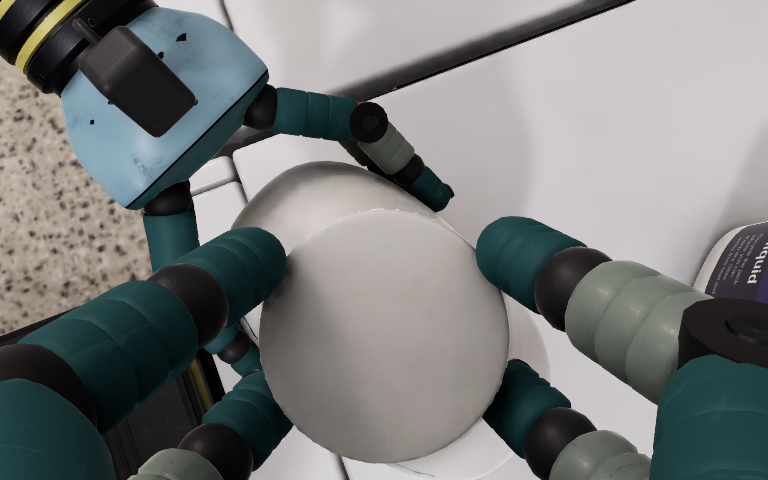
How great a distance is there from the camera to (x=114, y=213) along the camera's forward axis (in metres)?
1.304

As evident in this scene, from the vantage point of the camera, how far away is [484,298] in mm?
118

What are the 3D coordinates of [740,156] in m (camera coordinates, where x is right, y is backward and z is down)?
(0.302, -0.468, -0.071)

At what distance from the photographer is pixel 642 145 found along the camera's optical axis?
469 mm

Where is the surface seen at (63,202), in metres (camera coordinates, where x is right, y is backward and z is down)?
(-0.758, -1.307, -0.089)

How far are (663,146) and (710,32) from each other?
0.366 ft

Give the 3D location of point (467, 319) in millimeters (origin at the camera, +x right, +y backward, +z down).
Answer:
(18, -118, 17)

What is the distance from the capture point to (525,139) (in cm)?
47.0

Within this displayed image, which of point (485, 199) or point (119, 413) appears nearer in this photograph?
point (119, 413)

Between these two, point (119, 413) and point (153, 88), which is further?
point (153, 88)

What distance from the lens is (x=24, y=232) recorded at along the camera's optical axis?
129.9cm

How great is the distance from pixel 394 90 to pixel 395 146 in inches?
11.66

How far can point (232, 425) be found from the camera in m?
0.115

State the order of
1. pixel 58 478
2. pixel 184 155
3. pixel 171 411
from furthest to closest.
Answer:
pixel 171 411
pixel 184 155
pixel 58 478

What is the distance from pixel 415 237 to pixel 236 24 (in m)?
0.431

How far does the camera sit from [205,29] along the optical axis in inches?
8.60

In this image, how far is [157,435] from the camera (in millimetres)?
1010

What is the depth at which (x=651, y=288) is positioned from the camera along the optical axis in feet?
0.273

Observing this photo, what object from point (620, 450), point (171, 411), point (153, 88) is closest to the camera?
point (620, 450)

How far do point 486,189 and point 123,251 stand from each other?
1084 millimetres

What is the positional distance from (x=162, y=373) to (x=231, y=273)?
0.073 ft

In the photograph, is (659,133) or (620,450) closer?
(620,450)

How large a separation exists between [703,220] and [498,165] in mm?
177
